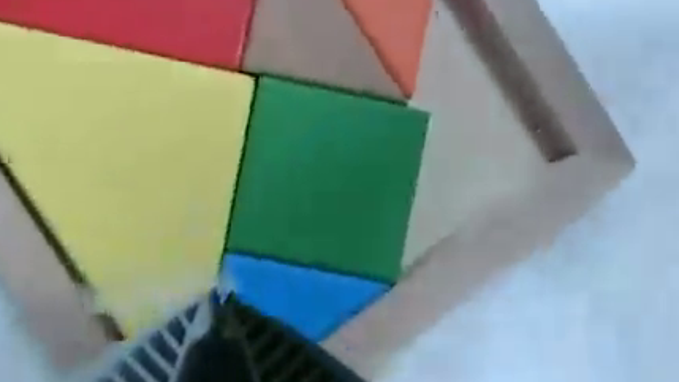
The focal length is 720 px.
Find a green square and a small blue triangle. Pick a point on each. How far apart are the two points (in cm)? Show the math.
Green square: at (330, 168), depth ≈ 13.4 cm
Small blue triangle: at (312, 300), depth ≈ 13.4 cm
Gap across the image ≈ 2.5 cm
Depth gap = 13.4 − 13.4 = 0.0 cm
Straight-line distance = √(gap across the image² + depth gap²) = √(2.5² + 0.0²) = 2.5 cm
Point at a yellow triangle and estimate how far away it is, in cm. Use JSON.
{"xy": [122, 141], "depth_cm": 13.1}
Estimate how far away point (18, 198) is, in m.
0.130
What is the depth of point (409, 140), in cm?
13.6
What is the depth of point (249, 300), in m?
0.133
